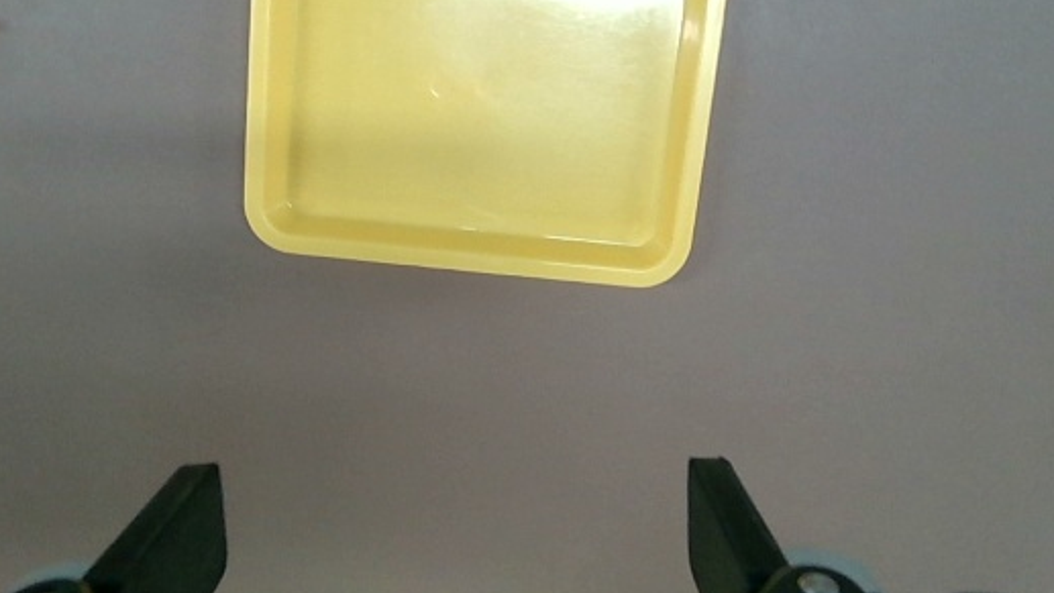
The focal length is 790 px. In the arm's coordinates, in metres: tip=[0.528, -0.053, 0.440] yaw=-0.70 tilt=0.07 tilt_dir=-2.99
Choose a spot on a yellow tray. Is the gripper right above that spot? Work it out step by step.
Yellow tray: at (484, 76)
Where the gripper would land: (516, 165)
Offset right in the image ≈ -0.024 m
Offset up in the image ≈ 0.067 m
Image right, in the arm's axes = (cos(yaw), sin(yaw)) = (cos(-0.70), sin(-0.70)) = (0.765, -0.644)
Image up, in the arm's axes = (-sin(yaw), cos(yaw)) = (0.644, 0.765)
Move = offset right × image right + offset up × image up = -0.024 × (0.765, -0.644) + 0.067 × (0.644, 0.765) = (0.025, 0.067) m
Target = tip + move = (0.528, -0.053) + (0.025, 0.067) = (0.553, 0.014) m
Length of the move = √(0.025² + 0.067²) = 0.072 m
Lined up (within 0.02 m)? 0.072 ≥ 0.02, so no
